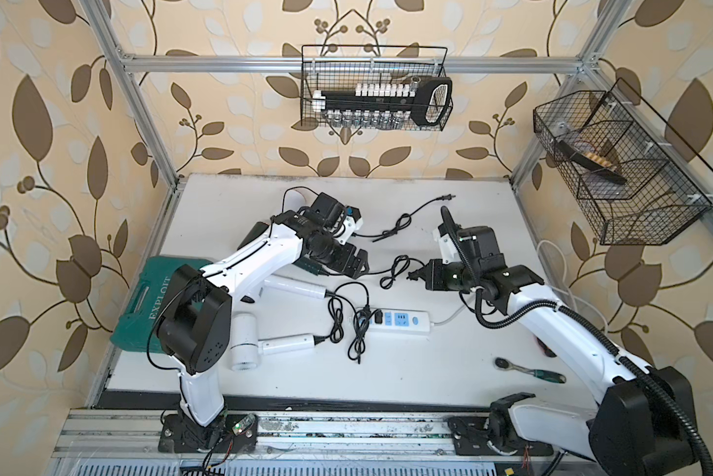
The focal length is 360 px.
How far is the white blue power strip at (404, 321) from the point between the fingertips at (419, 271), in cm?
13.4
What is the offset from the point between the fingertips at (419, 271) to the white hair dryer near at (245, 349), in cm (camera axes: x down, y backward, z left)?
17.1, 3.4, 40.5
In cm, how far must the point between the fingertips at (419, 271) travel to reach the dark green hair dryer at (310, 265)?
28.9
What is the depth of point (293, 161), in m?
1.212
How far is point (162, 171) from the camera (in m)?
1.217
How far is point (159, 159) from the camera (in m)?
1.191
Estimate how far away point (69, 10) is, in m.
0.800
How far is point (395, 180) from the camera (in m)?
1.234
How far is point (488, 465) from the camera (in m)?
0.719
